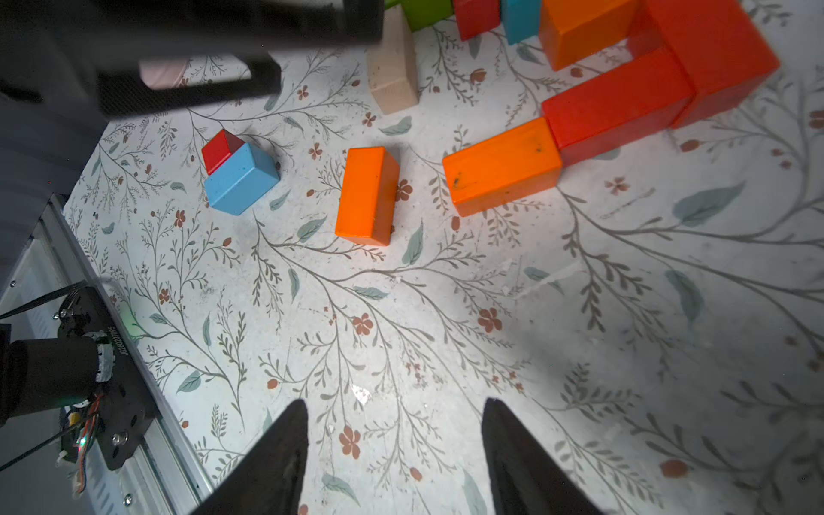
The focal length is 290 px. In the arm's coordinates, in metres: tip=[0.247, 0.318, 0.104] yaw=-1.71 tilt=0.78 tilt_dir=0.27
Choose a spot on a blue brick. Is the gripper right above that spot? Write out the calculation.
Blue brick: at (241, 178)
Going straight down, the gripper lands at: (455, 376)
Gap right in the image ≈ -0.167 m
Gap up in the image ≈ 0.137 m
Image right, in the arm's axes = (cos(yaw), sin(yaw)) = (cos(-1.71), sin(-1.71)) = (-0.139, -0.990)
Image up, in the arm's axes = (-sin(yaw), cos(yaw)) = (0.990, -0.139)
Move = gap right · image right + gap up · image up = -0.167 · (-0.139, -0.990) + 0.137 · (0.990, -0.139) = (0.159, 0.146) m
Target = tip + move = (0.247, 0.318) + (0.159, 0.146) = (0.406, 0.464) m
Distance to move = √(0.159² + 0.146²) = 0.216 m
Lined up (within 0.02 m)? 0.216 ≥ 0.02, so no
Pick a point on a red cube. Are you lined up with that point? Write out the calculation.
Red cube: at (221, 149)
Going straight down, the gripper lands at: (455, 376)
Gap right in the image ≈ -0.193 m
Gap up in the image ≈ 0.167 m
Image right, in the arm's axes = (cos(yaw), sin(yaw)) = (cos(-1.71), sin(-1.71)) = (-0.139, -0.990)
Image up, in the arm's axes = (-sin(yaw), cos(yaw)) = (0.990, -0.139)
Move = gap right · image right + gap up · image up = -0.193 · (-0.139, -0.990) + 0.167 · (0.990, -0.139) = (0.192, 0.168) m
Target = tip + move = (0.247, 0.318) + (0.192, 0.168) = (0.439, 0.486) m
Distance to move = √(0.192² + 0.168²) = 0.255 m
Lined up (within 0.02 m)? 0.255 ≥ 0.02, so no
